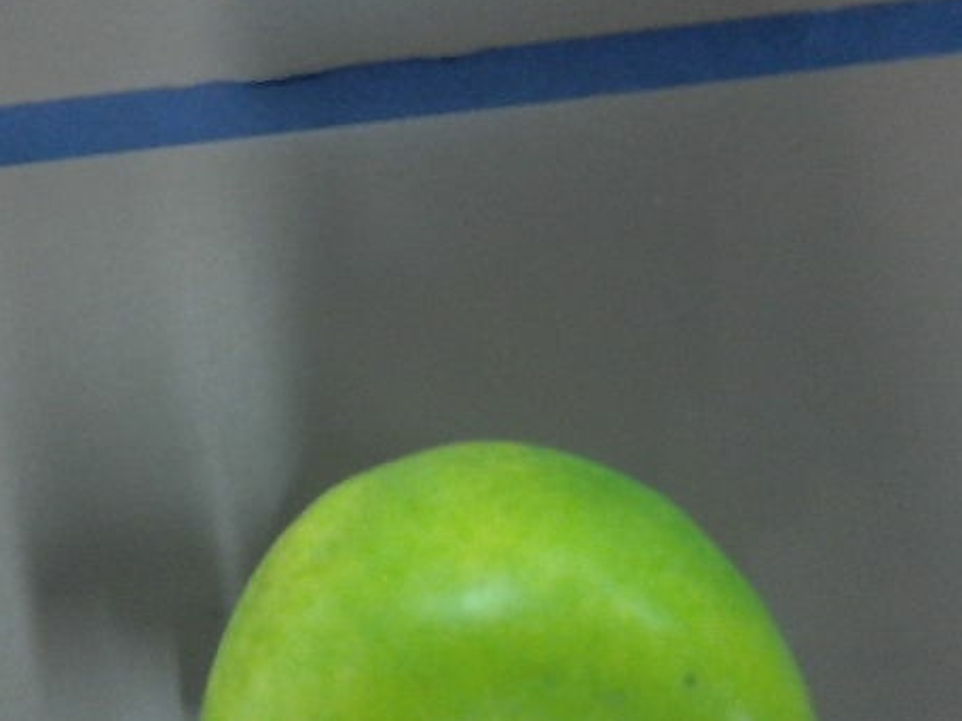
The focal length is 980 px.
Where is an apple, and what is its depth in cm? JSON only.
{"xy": [508, 700], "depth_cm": 12.1}
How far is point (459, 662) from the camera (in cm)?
12.2
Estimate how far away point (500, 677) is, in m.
0.122
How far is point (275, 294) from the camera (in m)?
0.163
